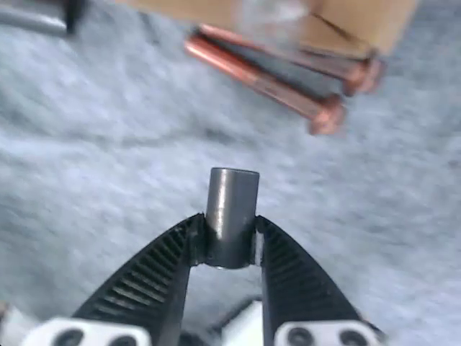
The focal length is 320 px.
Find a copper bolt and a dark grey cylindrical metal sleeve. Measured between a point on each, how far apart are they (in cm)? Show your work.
Copper bolt: pixel (325, 113), depth: about 14.0 cm
Dark grey cylindrical metal sleeve: pixel (233, 190), depth: about 11.7 cm
Gap across the image: about 5.1 cm
Depth gap = 14.0 - 11.7 = 2.3 cm
Distance = sqrt(gap across the image^2 + depth gap^2) = sqrt(5.1^2 + 2.3^2) = 5.6 cm
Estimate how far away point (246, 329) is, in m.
0.246
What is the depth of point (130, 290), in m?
0.088
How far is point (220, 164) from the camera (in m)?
0.169
